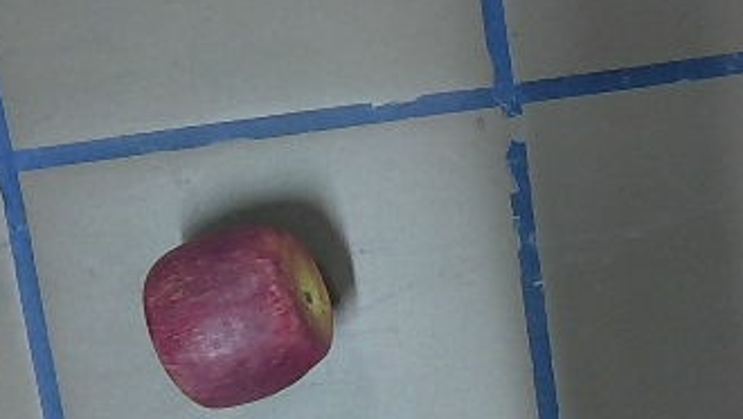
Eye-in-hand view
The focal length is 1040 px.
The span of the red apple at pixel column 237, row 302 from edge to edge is 7.7 centimeters.
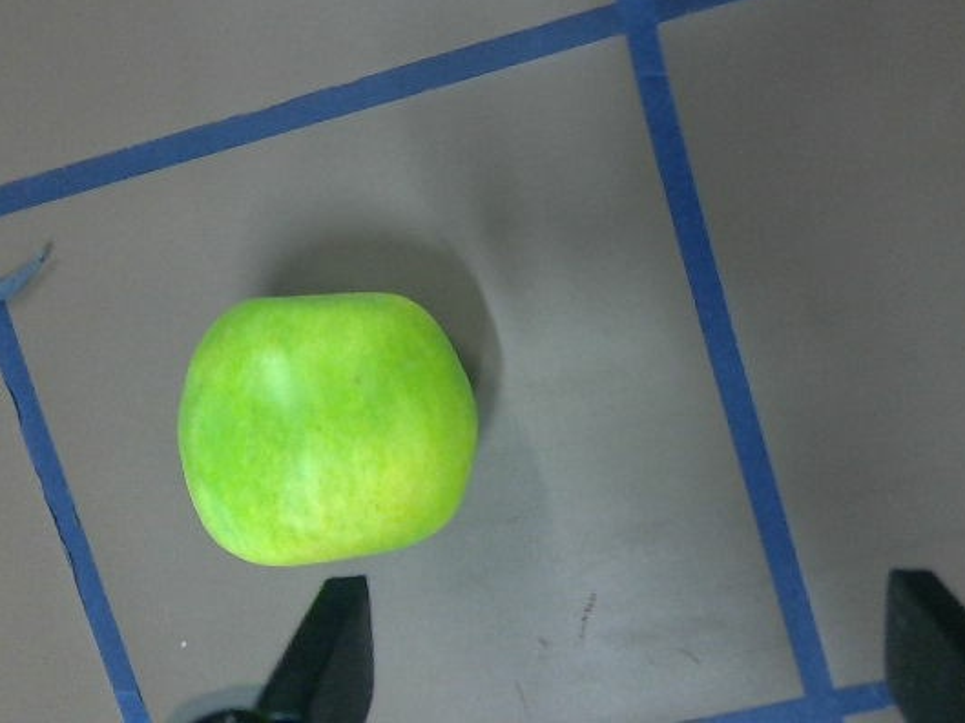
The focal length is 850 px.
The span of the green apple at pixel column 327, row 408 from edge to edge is 7.7 centimeters.
